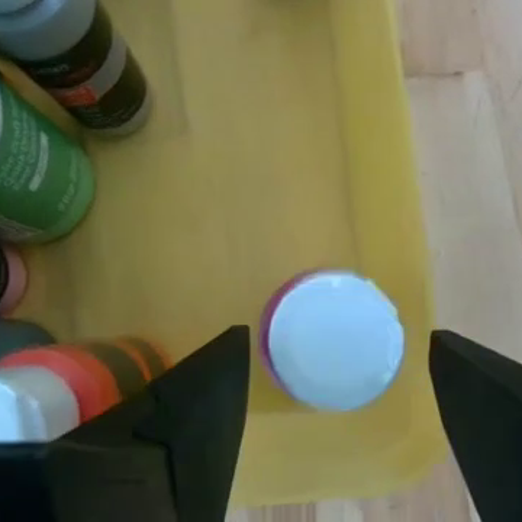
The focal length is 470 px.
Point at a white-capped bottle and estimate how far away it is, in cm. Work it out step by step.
Pixel: (329, 334)
Edges: (332, 270), (332, 409)
Size in the image = 409 − 270 = 139 px
Real size ≈ 3.1 cm
Depth = focal length × real size / size in the image = 470 × 3.1 / 139 = 10.5 cm
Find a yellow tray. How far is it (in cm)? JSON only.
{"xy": [264, 173], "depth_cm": 19.9}
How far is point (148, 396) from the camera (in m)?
0.072
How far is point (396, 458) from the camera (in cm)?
18.7
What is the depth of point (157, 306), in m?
0.191
